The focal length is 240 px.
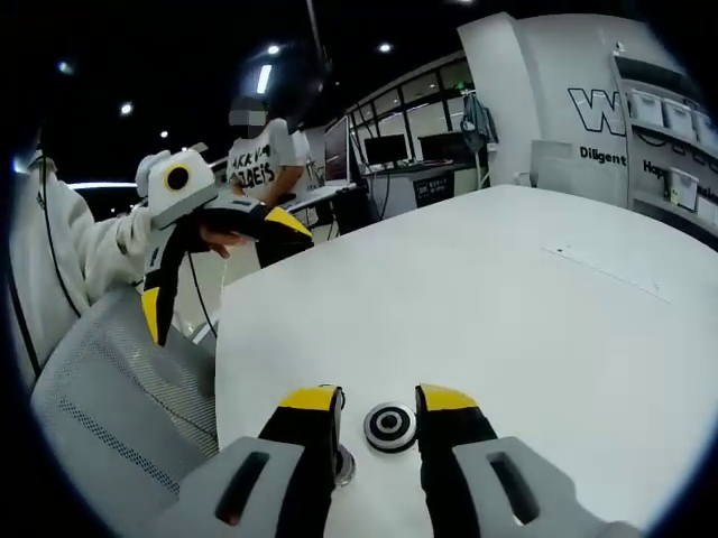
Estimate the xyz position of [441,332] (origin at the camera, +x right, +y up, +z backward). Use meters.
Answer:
(0.082, -0.065, -0.258)

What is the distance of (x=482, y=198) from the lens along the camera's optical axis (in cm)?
73.9

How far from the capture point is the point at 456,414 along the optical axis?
71 mm

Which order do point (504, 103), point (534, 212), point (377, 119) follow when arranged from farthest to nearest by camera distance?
point (377, 119), point (504, 103), point (534, 212)

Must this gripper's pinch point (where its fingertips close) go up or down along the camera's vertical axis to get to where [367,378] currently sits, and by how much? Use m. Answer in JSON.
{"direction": "down", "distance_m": 0.042}

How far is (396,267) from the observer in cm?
42.3

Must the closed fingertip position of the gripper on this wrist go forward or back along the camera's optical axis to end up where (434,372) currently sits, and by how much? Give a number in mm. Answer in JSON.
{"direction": "forward", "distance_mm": 87}

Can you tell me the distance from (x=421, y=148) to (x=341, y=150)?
121.06 inches

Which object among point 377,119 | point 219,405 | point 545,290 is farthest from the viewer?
point 377,119

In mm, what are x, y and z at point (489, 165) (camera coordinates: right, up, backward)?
(1285, 1182, -2128)

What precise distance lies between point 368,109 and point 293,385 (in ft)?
16.820

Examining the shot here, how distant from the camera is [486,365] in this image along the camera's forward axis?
20.0 cm

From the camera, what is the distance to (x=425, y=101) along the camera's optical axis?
3001 millimetres

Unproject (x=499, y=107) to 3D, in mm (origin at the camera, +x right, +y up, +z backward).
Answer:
(1301, 1689, -1673)

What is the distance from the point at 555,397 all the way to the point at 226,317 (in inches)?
19.89

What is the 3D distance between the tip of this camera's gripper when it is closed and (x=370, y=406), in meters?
0.089

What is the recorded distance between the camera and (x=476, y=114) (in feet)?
5.764

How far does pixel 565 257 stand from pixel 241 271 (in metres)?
3.087

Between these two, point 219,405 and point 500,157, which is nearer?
point 219,405

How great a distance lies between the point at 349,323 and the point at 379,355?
0.248 ft

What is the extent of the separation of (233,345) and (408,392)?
0.268 m

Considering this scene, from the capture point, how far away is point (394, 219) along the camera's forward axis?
692 millimetres

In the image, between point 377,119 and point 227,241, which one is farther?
point 377,119

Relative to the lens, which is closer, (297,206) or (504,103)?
(297,206)

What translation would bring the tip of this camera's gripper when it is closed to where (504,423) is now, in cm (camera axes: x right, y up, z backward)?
(10.5, -5.8, -1.7)

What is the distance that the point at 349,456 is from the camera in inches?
5.45

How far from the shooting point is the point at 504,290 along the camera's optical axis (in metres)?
0.292
